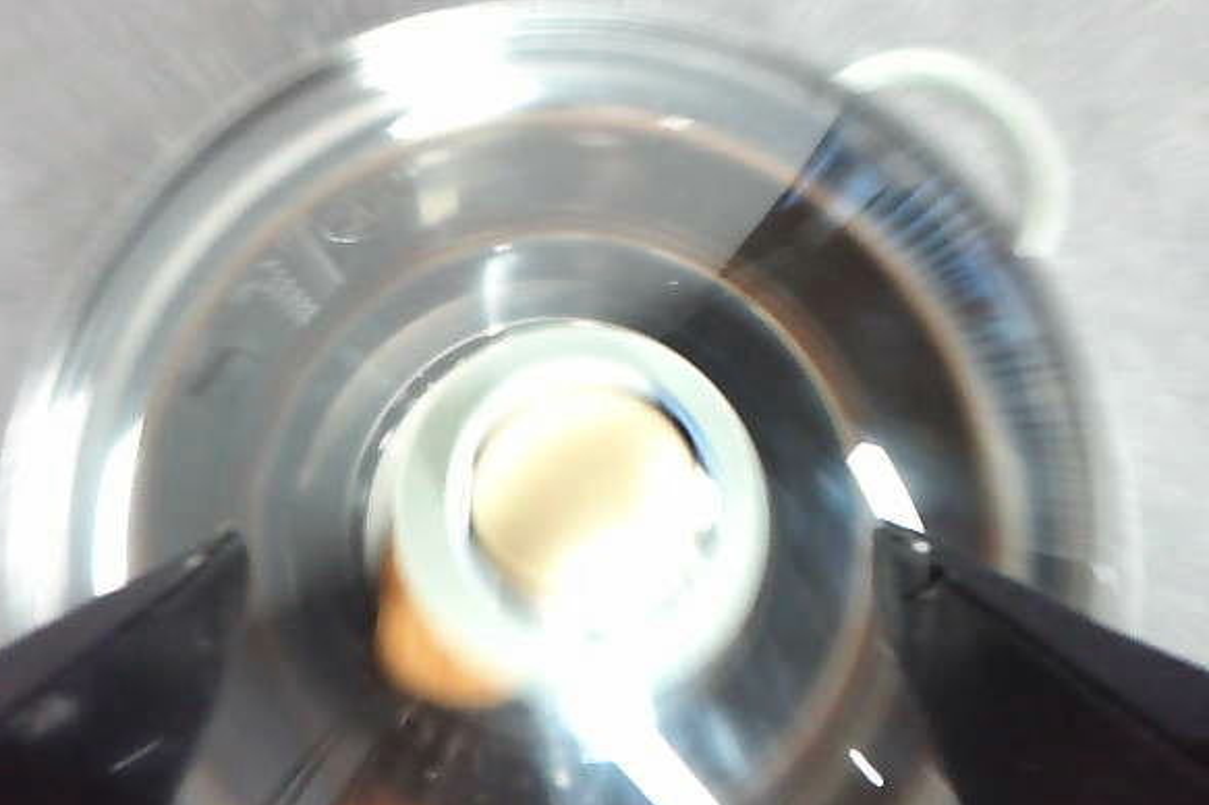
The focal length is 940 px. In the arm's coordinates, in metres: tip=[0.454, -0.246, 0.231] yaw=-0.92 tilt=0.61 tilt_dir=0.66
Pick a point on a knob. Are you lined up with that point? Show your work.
Knob: pixel (579, 509)
Where the gripper would land if lowered straight down: (562, 562)
Error right in the image ≈ 0.004 m
Error up in the image ≈ 0.008 m
Image right, in the arm's axes = (cos(yaw), sin(yaw)) = (cos(-0.92), sin(-0.92)) = (0.606, -0.796)
Image up, in the arm's axes = (-sin(yaw), cos(yaw)) = (0.796, 0.606)
Move = error right × image right + error up × image up = 0.004 × (0.606, -0.796) + 0.008 × (0.796, 0.606) = (0.009, 0.002) m
Goal = tip + move = (0.454, -0.246) + (0.009, 0.002) = (0.463, -0.244) m
Distance to move = √(0.009² + 0.002²) = 0.009 m
Lined up (within 0.02 m)? 0.009 < 0.02, so yes
